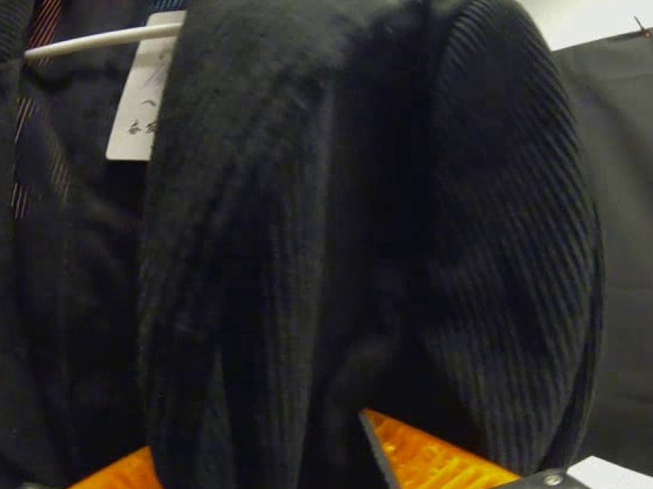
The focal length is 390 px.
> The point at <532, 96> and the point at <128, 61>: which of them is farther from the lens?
point at <128, 61>
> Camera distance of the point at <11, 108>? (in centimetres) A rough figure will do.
11
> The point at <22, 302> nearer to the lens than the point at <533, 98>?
No.
